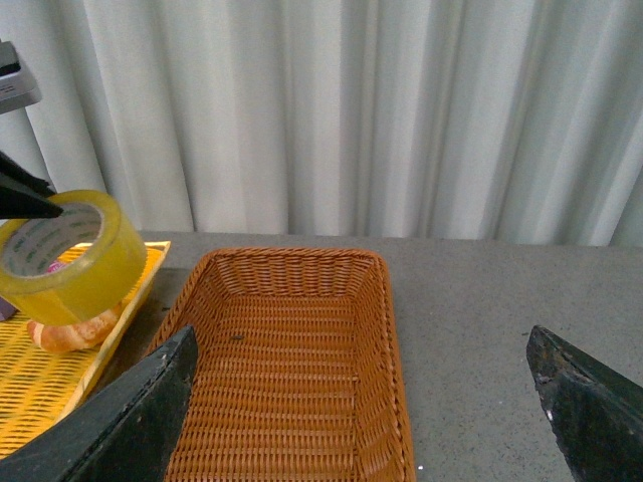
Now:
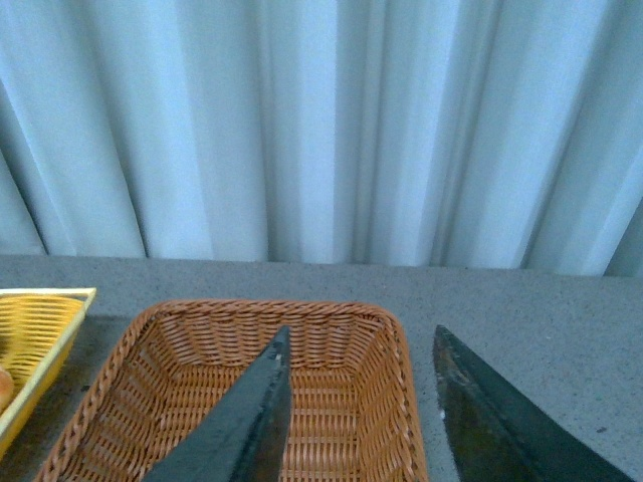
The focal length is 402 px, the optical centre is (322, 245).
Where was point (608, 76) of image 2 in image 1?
[540, 91]
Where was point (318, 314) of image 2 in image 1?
[328, 256]
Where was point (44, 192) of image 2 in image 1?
[122, 179]
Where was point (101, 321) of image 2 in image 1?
[168, 271]
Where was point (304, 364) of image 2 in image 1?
[318, 293]
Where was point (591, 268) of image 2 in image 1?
[539, 238]
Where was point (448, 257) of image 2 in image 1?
[430, 232]
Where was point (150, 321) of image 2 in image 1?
[210, 261]
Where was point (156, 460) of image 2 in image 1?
[219, 344]
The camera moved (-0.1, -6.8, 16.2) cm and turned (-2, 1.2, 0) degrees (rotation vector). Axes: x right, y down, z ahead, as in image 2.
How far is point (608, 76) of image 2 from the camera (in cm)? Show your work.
Match in image 1: (540, 91)
Lens distortion: small
Without the rotation = (540, 91) rotated by (2, -1.2, 0) degrees = (532, 77)
Shift in x = 532 − 608 = -76 px
Pixels from centre = 532 − 322 = 210 px
Depth = (focal length × move right − pixels from centre × move ahead) / shift = (402 × (-0.1) − 210 × 16.2) / (-76) = (-40.2 − 3402) / (-76) = -3442.2 / (-76) = 45.3 cm
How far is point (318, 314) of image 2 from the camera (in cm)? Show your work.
Match in image 1: (328, 256)
Lens distortion: small
Without the rotation = (328, 256) rotated by (2, -1.2, 0) degrees = (320, 242)
Shift in y = 242 − 314 = -72 px
Pixels from centre = 242 − 245 = -3 px
Depth = (focal length × move down − pixels from centre × move ahead) / shift = (402 × (-6.8) − (-3) × 16.2) / (-72) = (-2733.6 − (-48.6)) / (-72) = -2685 / (-72) = 37.3 cm
